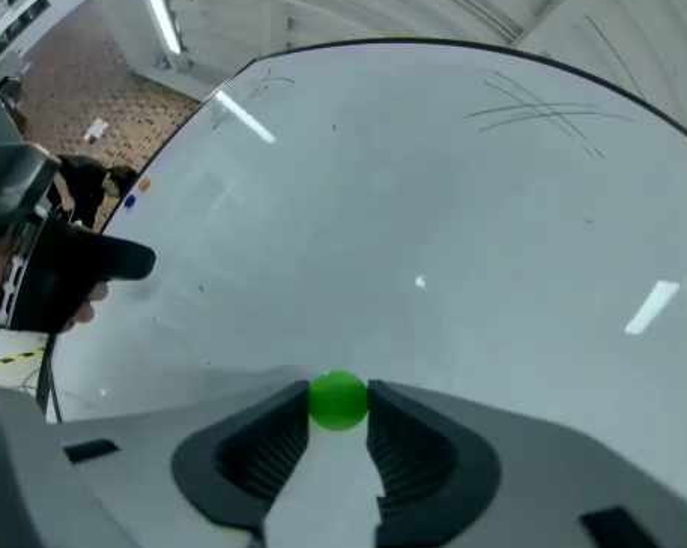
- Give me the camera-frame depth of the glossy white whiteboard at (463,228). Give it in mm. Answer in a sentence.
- It's roughly 142mm from the lens.
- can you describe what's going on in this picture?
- a wide-angle view shows a dark two-fingered gripper in front of a big glossy whiteboard with a few thin black lines drawn on it. there's a green round spot between the fingertips, and bright lights reflect off the board. on the left you can see a dark device with someone's fingers by it, a person in dark clothes and a brownish patterned floor.
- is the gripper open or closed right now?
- mostly closed, with a small gap
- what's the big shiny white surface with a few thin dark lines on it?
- a whiteboard
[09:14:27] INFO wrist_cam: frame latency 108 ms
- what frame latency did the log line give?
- 108 ms
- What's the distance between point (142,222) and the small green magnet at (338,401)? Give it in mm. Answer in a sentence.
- My estimate is 368mm.
